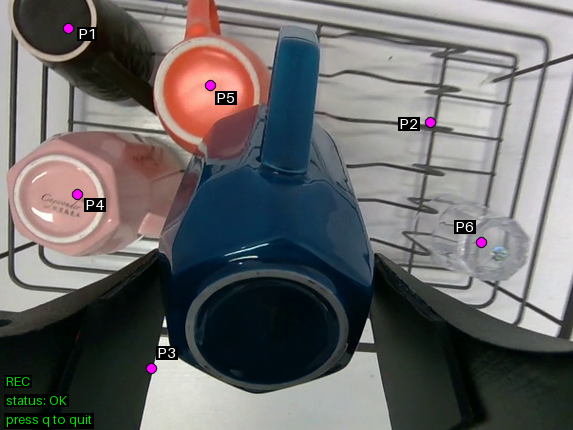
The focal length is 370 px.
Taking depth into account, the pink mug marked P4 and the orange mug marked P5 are 92 mm apart.
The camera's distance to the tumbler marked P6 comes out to 264 mm.
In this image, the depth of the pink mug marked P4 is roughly 196 mm.
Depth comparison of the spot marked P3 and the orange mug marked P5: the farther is the orange mug marked P5.
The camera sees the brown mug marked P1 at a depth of 212 mm.
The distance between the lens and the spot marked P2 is 339 mm.
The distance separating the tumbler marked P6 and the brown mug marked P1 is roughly 298 mm.
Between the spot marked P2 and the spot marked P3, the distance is 309 mm.
